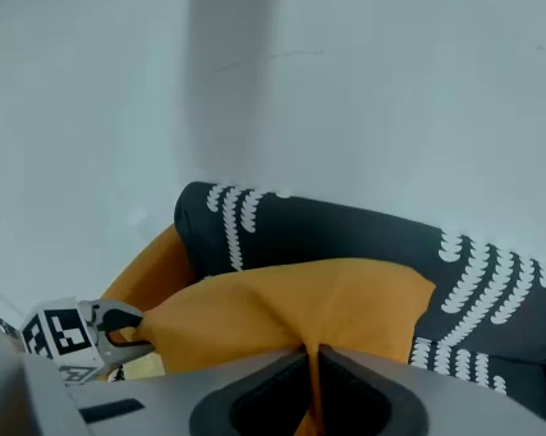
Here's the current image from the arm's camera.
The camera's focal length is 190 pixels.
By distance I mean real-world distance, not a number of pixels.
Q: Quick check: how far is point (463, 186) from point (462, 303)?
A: 25.4 cm.
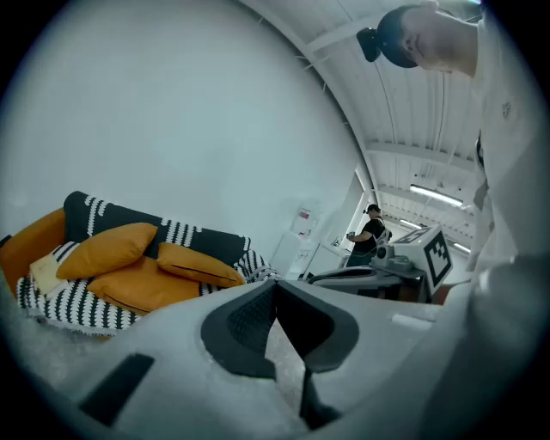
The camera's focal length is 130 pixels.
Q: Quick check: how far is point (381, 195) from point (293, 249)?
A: 445.3 cm.
